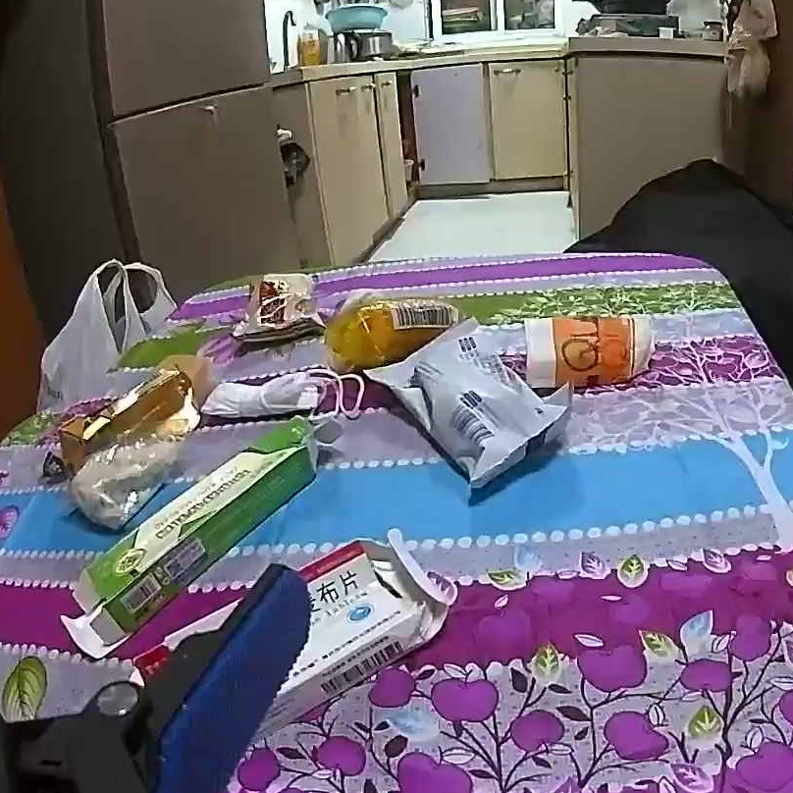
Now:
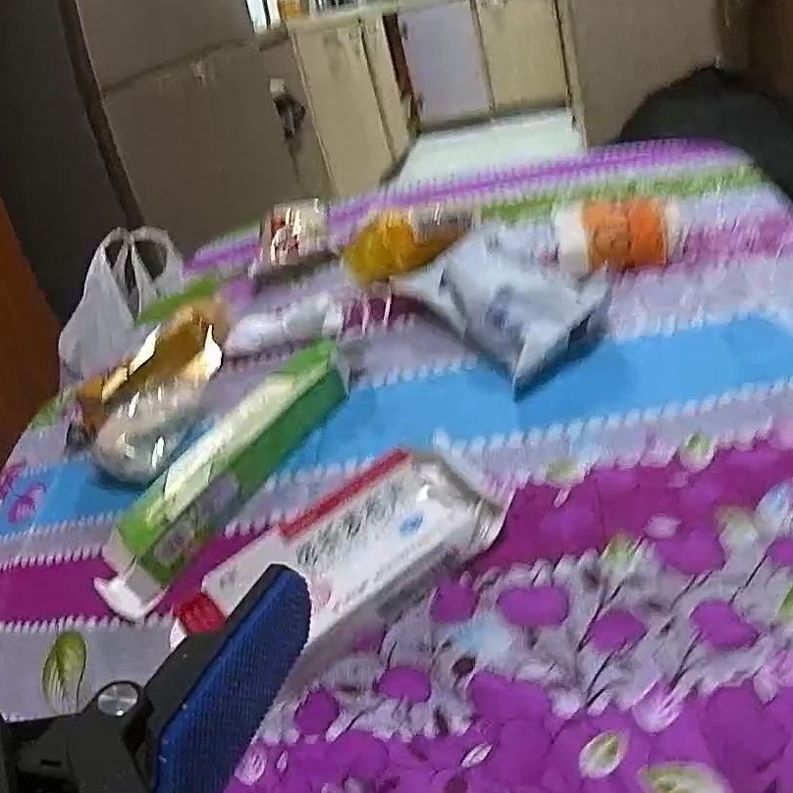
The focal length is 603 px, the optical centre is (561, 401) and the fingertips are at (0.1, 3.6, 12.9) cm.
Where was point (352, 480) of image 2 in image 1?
[310, 563]
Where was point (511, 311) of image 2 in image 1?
[475, 416]
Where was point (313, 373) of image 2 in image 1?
[284, 451]
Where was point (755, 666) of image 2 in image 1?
[661, 774]
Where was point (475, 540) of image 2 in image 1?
[416, 634]
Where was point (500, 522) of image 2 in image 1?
[441, 620]
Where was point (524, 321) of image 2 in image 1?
[485, 428]
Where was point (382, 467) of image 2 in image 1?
[338, 556]
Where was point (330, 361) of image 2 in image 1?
[301, 441]
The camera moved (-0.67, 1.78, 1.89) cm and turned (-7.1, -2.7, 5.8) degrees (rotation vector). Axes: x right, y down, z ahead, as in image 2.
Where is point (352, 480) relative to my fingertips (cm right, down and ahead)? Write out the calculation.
Match in image 1: (310, 563)
Lens distortion: too large to triangulate
Depth by eye ≈ 23.7 cm
Right of the camera ≈ -8.6 cm
Down from the camera ≈ 3.3 cm
Offset = (right, down, depth) − fingertips = (-8.6, 3.3, 23.7) − (0.1, 3.6, 12.9) = (-8.7, -0.3, 10.8) cm
If I closed now, would that point be between the fingertips? no
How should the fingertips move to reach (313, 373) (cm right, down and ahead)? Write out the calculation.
Match in image 1: (284, 451)
Lens distortion: too large to triangulate
Depth by eye ≈ 28.6 cm
Right of the camera ≈ -12.5 cm
Down from the camera ≈ -1.4 cm
Offset = (right, down, depth) − fingertips = (-12.5, -1.4, 28.6) − (0.1, 3.6, 12.9) = (-12.6, -5.0, 15.7) cm
If I closed now, would that point be between the fingertips? no
